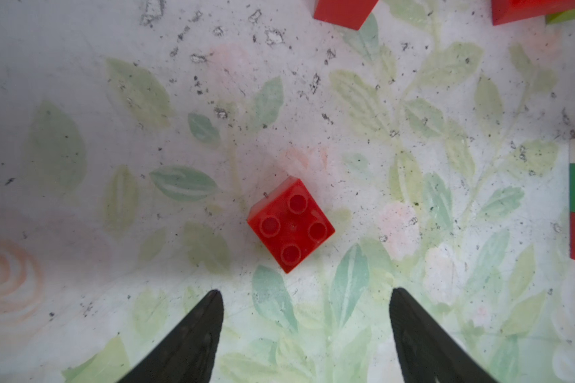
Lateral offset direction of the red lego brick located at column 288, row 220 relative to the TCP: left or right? left
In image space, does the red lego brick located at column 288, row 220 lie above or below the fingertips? above
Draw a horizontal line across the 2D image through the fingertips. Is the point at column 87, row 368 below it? yes
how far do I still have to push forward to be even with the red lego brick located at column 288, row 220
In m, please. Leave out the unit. 0.024
